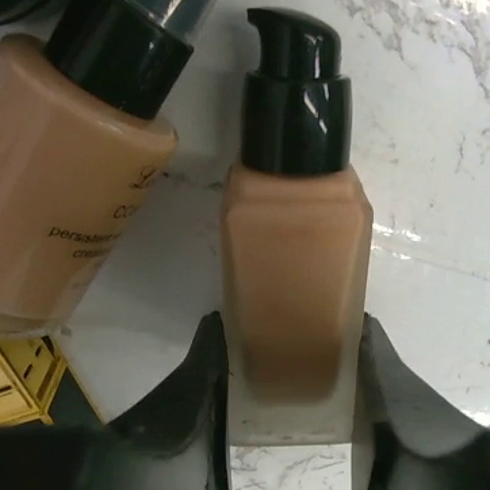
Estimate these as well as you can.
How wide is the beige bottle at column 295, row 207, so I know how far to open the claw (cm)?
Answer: 3.1 cm.
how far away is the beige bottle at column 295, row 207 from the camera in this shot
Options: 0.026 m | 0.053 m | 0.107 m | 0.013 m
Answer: 0.107 m
